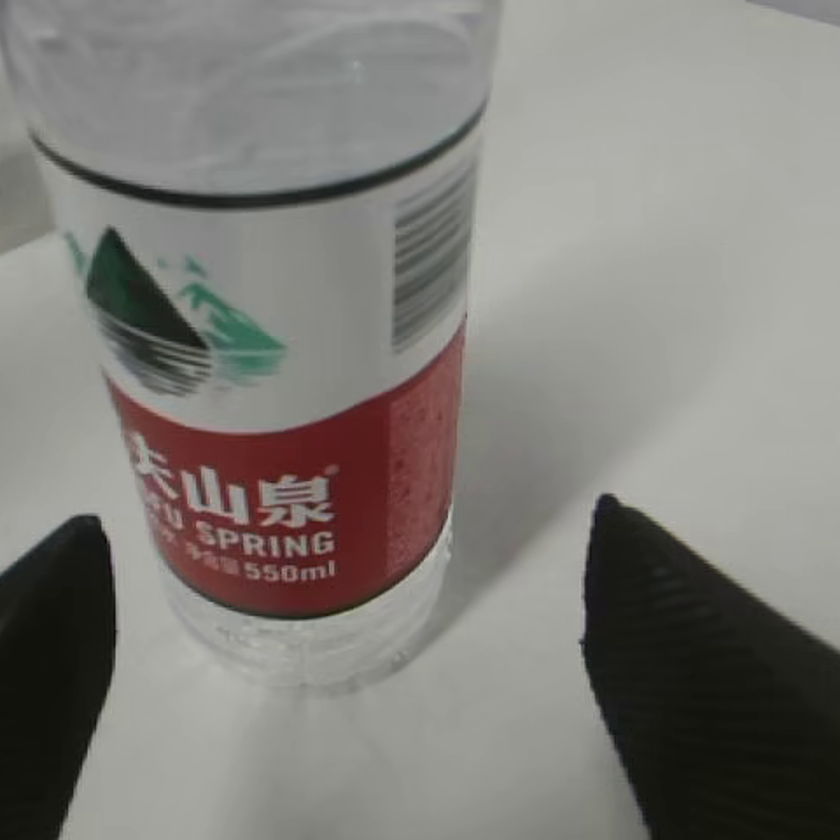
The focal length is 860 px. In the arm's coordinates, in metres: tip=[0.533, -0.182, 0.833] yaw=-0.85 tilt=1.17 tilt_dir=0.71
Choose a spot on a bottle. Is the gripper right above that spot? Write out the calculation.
Bottle: at (261, 165)
Where the gripper would land: (333, 760)
Offset right in the picture ≈ -0.011 m
Offset up in the picture ≈ 0.021 m
Picture right, in the arm's axes = (cos(yaw), sin(yaw)) = (cos(-0.85), sin(-0.85)) = (0.660, -0.751)
Picture up, in the arm's axes = (-sin(yaw), cos(yaw)) = (0.751, 0.660)
Move = offset right * picture right + offset up * picture up = -0.011 * (0.660, -0.751) + 0.021 * (0.751, 0.660) = (0.009, 0.022) m
Goal = tip + move = (0.533, -0.182) + (0.009, 0.022) = (0.542, -0.160) m
Distance to move = sqrt(0.009^2 + 0.022^2) = 0.024 m
Lined up (within 0.02 m)? 0.024 >= 0.02, so no
